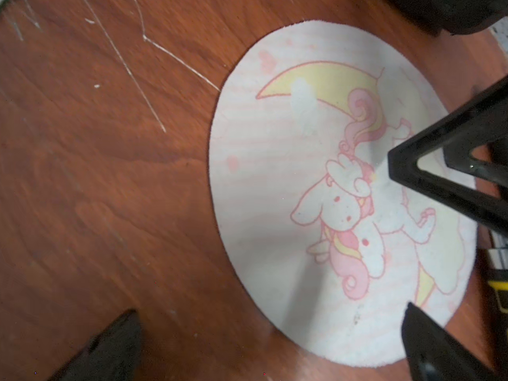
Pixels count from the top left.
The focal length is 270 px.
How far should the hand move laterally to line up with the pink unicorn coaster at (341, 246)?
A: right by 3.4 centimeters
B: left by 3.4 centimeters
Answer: A
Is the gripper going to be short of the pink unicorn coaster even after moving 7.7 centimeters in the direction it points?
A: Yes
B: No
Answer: B
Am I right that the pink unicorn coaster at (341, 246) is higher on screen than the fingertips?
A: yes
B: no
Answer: A
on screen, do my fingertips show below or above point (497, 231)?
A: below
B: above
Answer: A
